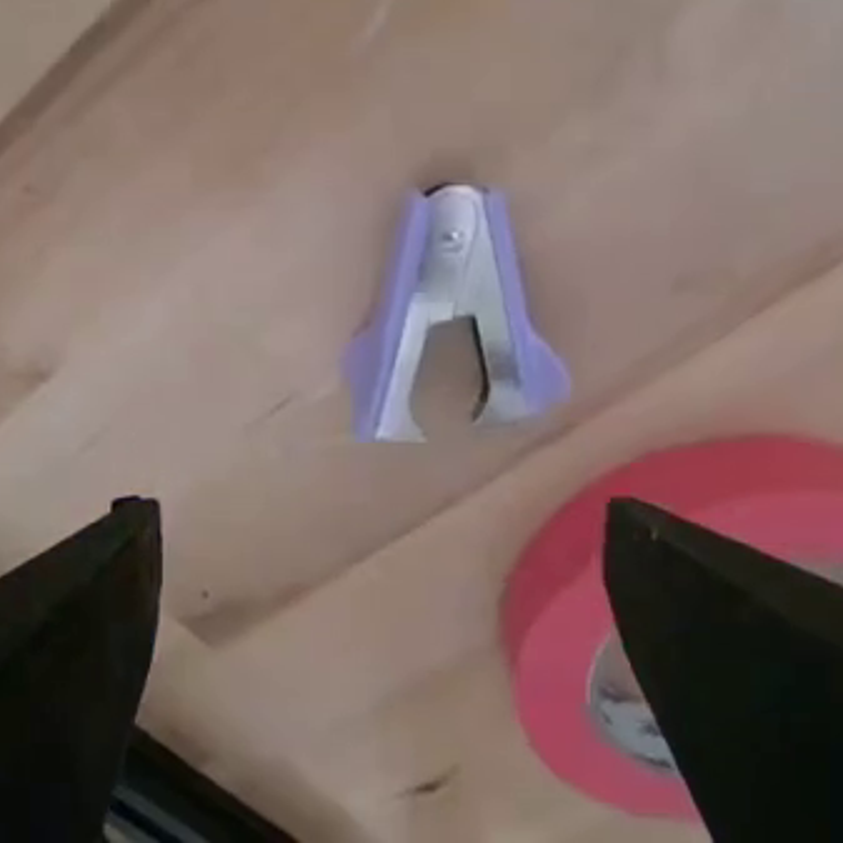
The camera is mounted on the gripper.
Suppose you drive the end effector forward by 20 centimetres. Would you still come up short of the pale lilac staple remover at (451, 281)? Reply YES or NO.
NO.
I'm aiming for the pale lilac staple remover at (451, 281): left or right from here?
Right.
